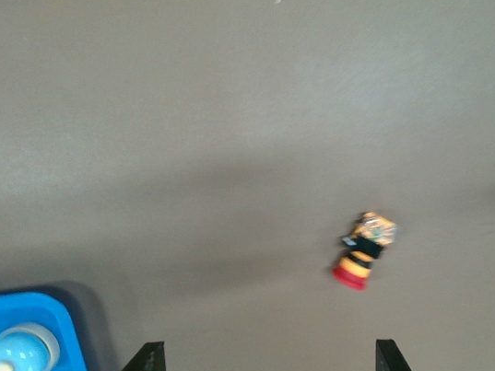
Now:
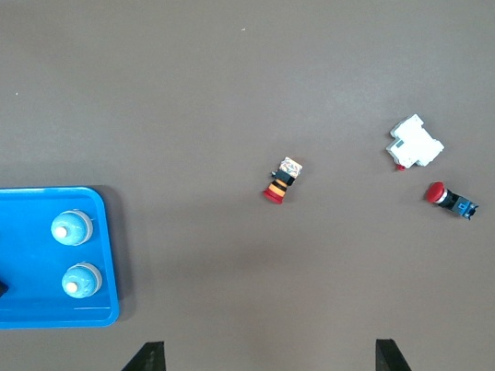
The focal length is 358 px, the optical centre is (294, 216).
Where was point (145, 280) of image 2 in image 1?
out of view
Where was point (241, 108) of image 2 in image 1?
[283, 137]
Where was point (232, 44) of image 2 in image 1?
[261, 30]
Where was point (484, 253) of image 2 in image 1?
out of view
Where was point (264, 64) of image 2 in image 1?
[317, 60]
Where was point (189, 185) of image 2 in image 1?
[207, 268]
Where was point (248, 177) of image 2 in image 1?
[303, 247]
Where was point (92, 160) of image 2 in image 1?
[43, 243]
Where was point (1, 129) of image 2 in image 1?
out of view
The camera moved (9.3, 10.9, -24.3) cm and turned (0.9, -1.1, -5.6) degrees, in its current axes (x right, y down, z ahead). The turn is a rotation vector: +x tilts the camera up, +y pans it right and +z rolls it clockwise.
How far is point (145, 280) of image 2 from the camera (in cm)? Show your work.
Same point in image 1: out of view, so can't triangulate
Depth by eye ≈ 67.2 cm
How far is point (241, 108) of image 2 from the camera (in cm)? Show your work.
Same point in image 1: (283, 137)
Lens distortion: small
Corrected for the turn = (283, 137) rotated by (-0.9, 1.1, 5.6) degrees = (297, 143)
Parallax in x = 297 - 241 = 56 px
Pixels from centre = 297 - 294 = 3 px
Depth = (focal length * move right - pixels from centre * move ahead) / parallax = (358 * 9.3 - 3 * (-24.3)) / 56 = (3329.4 - (-72.9)) / 56 = 3402.3 / 56 = 60.8 cm
